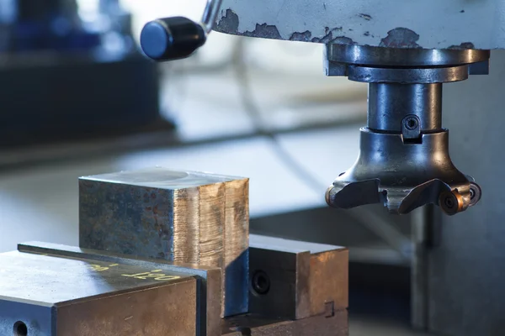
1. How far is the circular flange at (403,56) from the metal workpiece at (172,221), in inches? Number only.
7.6
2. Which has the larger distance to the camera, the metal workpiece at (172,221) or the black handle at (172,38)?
metal workpiece
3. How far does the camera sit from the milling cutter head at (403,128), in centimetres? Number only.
85.8
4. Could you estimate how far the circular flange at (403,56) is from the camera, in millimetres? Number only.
826
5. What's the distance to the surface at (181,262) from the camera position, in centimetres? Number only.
93.9
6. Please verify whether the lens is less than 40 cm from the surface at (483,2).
Nope
